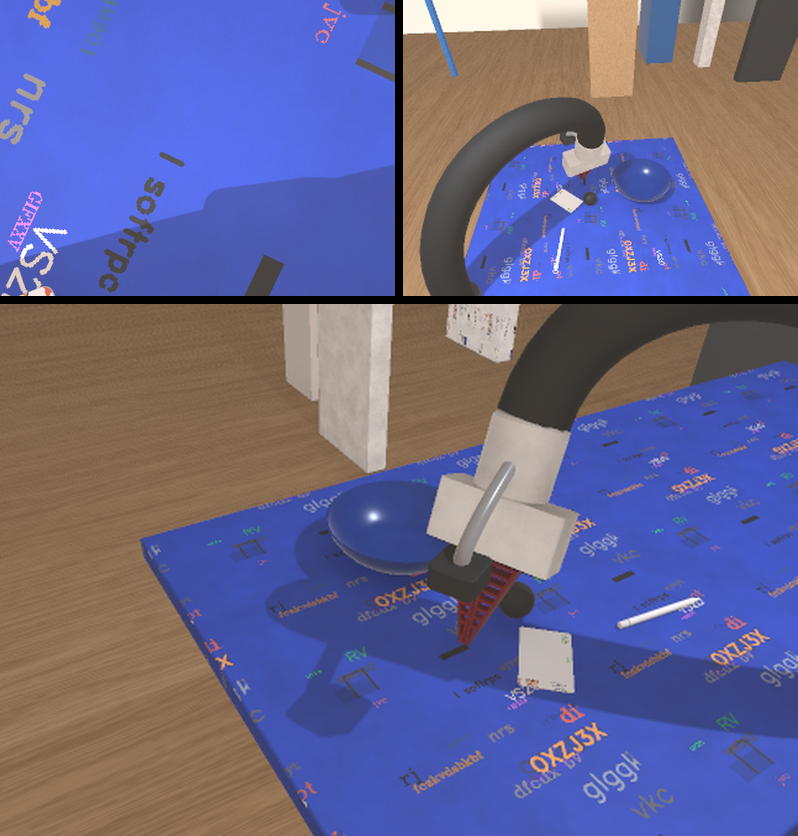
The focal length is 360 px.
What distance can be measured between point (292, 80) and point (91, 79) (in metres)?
0.072

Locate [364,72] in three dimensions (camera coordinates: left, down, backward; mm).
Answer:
(-59, -27, -128)

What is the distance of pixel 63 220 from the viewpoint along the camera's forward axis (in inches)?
5.12

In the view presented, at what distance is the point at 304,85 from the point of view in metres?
0.128

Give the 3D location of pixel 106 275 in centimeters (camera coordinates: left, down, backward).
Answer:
(3.2, 4.6, -13.0)

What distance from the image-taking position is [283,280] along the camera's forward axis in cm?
12.9

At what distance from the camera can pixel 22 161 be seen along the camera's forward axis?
0.428ft

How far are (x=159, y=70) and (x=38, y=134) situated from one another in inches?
1.95

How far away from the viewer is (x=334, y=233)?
128 millimetres

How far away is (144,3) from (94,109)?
0.042m

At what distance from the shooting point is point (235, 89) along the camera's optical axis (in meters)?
0.129

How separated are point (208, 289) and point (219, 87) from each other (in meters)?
0.072

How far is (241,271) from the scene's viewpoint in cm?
12.9

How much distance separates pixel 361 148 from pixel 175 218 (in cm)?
7.0

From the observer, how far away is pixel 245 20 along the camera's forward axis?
12.9 centimetres

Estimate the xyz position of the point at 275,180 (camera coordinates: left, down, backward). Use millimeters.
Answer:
(-28, 11, -129)

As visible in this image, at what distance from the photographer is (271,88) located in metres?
0.129
